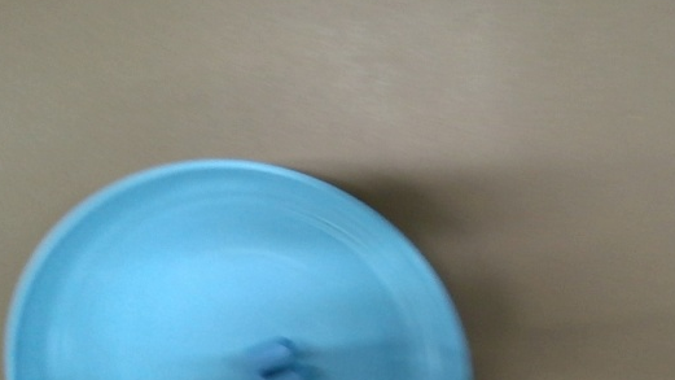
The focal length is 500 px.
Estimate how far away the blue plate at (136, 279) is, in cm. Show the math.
True size: about 19.5 cm
Opposite edges: (4, 362), (468, 362)
Size in pixels = 468 - 4 = 464 px
Depth = focal length * true size / size in pixels = 500 * 19.5 / 464 = 21.0 cm
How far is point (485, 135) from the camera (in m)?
0.21
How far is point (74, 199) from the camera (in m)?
0.22
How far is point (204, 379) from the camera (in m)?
0.23
